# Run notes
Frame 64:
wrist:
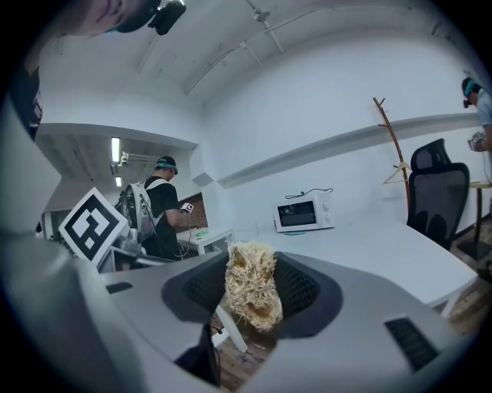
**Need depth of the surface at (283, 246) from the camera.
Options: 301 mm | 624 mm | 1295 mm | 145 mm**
624 mm

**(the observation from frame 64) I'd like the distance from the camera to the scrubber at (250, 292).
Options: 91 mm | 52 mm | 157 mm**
91 mm

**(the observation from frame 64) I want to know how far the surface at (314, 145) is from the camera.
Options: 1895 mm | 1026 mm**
1026 mm

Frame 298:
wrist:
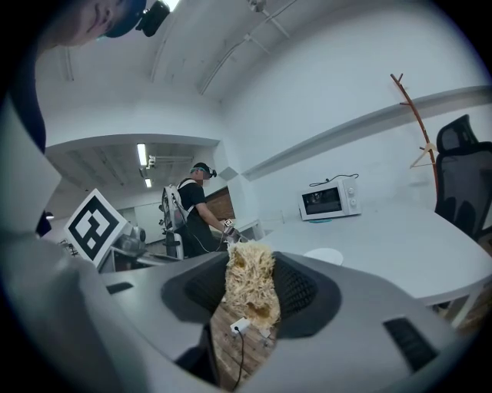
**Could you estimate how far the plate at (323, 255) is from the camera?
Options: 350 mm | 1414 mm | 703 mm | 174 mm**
350 mm

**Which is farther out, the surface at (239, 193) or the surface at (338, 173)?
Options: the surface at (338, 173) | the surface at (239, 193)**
the surface at (239, 193)

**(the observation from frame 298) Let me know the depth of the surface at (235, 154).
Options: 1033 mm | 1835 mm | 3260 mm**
1835 mm

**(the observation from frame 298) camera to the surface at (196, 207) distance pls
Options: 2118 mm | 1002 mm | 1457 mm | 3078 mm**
1002 mm

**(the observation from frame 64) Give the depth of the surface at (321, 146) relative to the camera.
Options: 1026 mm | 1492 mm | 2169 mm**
1026 mm

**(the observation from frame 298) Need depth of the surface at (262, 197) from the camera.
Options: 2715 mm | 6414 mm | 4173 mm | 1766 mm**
1766 mm

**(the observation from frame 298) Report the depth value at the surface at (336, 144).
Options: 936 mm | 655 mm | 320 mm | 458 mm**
936 mm

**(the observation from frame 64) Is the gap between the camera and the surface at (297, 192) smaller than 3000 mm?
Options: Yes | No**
Yes

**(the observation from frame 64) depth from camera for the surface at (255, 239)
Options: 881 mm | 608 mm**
881 mm

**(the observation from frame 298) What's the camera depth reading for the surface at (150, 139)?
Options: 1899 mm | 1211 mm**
1211 mm

